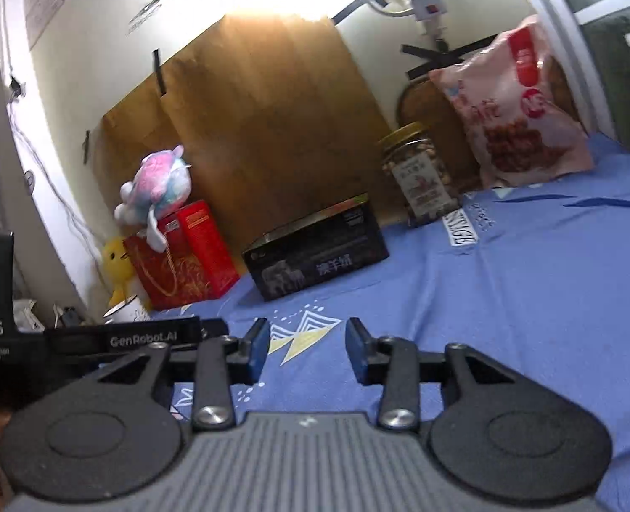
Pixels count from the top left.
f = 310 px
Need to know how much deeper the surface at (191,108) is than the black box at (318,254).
about 152 millimeters

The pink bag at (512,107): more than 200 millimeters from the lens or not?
yes

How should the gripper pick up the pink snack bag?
Gently, without crushing or tearing it.

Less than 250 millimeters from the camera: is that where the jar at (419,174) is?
no

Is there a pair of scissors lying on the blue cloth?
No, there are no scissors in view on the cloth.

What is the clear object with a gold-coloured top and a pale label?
It is a lidded jar with food pieces inside.

